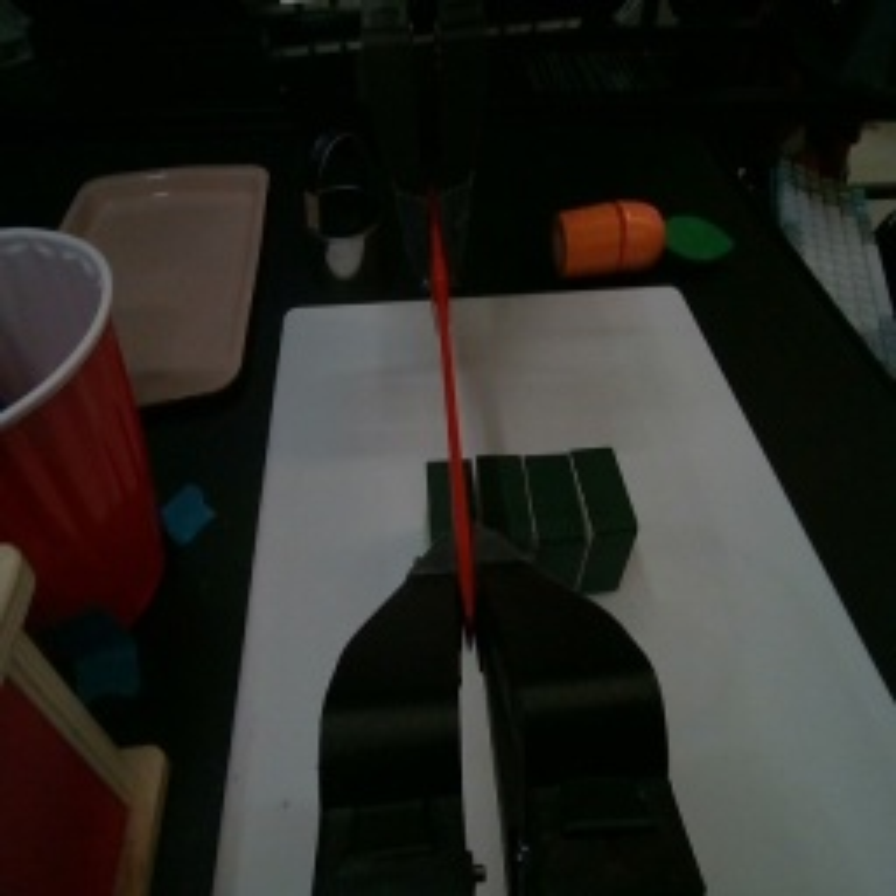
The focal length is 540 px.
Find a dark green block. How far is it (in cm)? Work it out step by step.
Pixel: (607, 505)
Endpoints: (589, 521), (635, 518)
Size in pixels = √((635 - 589)² + (521 - 518)²) = 46 px
True size ≈ 1.8 cm
Depth = focal length · true size / size in pixels = 540 · 1.8 / 46 = 21.1 cm
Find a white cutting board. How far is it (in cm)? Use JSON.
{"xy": [782, 726], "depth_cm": 20.7}
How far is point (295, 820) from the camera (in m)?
0.185
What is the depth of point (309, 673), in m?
0.215
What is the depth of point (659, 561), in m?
0.249
